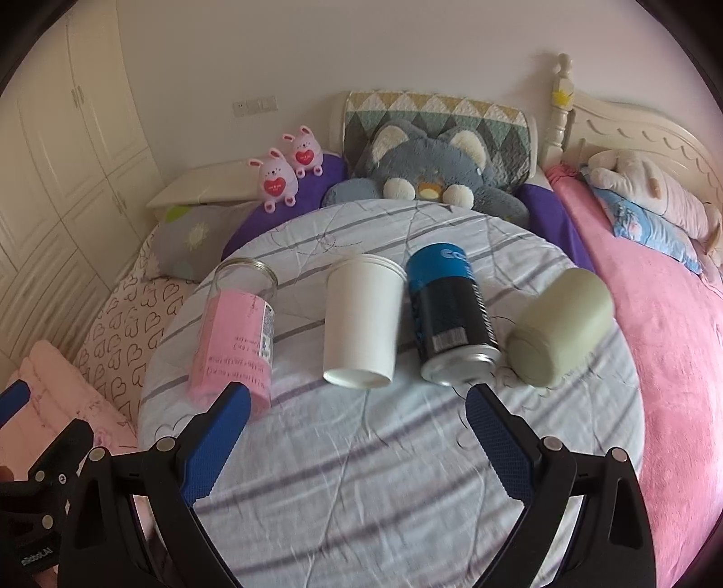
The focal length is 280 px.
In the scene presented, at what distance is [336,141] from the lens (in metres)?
0.871

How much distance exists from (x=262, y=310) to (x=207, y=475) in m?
0.165

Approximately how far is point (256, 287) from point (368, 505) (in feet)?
0.810

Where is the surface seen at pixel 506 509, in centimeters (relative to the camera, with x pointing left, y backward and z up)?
(-11.2, -14.5, -14.9)

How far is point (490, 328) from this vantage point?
0.625ft

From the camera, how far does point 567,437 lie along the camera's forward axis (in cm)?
17.0

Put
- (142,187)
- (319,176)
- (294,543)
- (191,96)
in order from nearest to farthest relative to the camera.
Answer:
(294,543), (319,176), (191,96), (142,187)

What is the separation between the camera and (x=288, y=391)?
0.738 feet

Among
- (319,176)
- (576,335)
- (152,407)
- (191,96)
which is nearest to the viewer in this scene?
(576,335)

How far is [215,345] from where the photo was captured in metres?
0.184

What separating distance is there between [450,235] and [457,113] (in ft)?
2.363

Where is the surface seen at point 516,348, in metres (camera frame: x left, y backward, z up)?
(-0.131, -0.200, -0.031)

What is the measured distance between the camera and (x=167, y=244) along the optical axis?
94.0 centimetres

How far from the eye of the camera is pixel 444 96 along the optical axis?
2.461 feet

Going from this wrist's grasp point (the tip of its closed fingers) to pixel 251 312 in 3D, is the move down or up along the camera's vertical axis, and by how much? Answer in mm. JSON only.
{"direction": "up", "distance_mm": 34}

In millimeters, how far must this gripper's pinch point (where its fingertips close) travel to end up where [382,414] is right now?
94

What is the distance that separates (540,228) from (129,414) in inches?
52.01

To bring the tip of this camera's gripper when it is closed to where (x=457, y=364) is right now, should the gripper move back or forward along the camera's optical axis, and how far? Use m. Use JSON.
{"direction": "forward", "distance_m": 0.055}

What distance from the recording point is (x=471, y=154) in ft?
2.307

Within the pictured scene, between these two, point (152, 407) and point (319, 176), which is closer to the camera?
point (152, 407)

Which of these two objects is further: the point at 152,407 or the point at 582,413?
the point at 152,407

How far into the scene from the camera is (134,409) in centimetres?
63.7

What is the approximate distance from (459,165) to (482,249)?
545 millimetres

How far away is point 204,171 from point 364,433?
1647 millimetres

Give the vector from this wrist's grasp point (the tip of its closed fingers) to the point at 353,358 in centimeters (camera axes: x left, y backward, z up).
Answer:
(0.3, -6.1, 0.4)

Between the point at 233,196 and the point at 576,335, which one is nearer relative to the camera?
the point at 576,335

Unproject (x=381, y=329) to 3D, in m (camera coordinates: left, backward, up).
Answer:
(-0.018, -0.202, -0.014)
